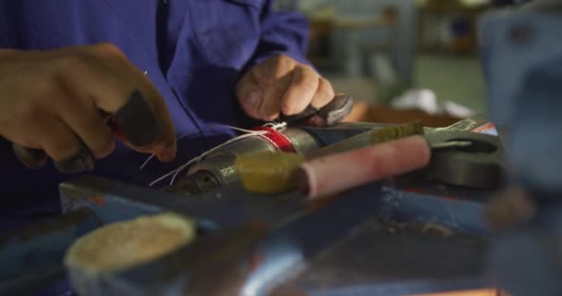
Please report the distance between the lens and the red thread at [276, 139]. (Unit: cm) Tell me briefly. Estimated at 71 centimetres.
